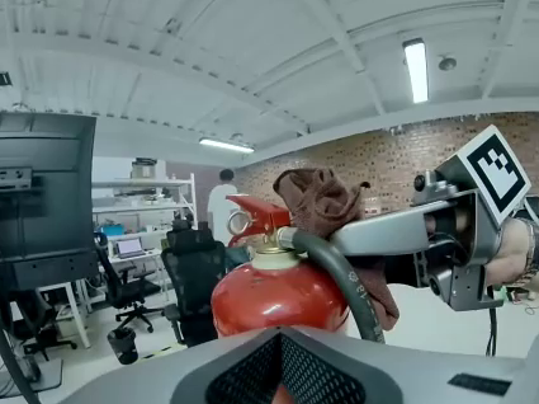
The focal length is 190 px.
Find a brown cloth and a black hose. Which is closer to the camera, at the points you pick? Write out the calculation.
Brown cloth: pixel (315, 197), depth ≈ 16.2 cm
Black hose: pixel (344, 273), depth ≈ 10.8 cm
Compare the depths: 10.8 < 16.2
Closer: black hose
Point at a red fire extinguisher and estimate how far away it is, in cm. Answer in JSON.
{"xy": [273, 297], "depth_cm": 12.6}
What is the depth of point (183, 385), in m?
0.051
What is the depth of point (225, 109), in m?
2.692
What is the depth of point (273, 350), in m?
0.093
